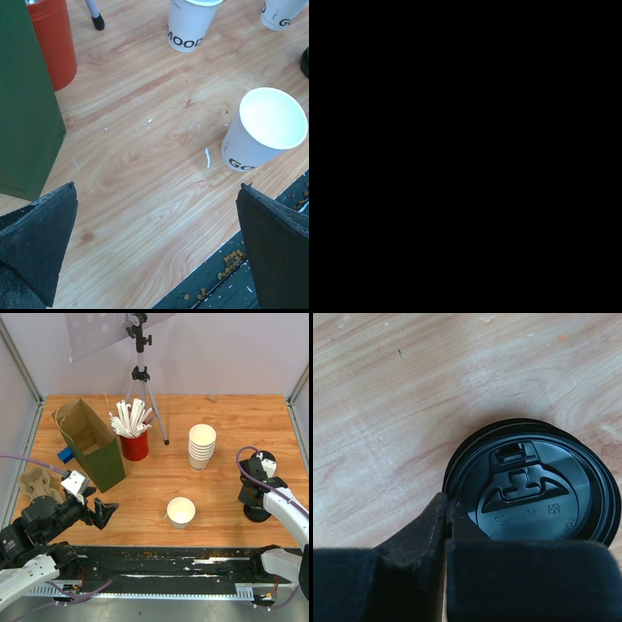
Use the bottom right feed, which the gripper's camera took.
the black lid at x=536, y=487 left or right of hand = right
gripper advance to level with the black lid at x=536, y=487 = 6 mm
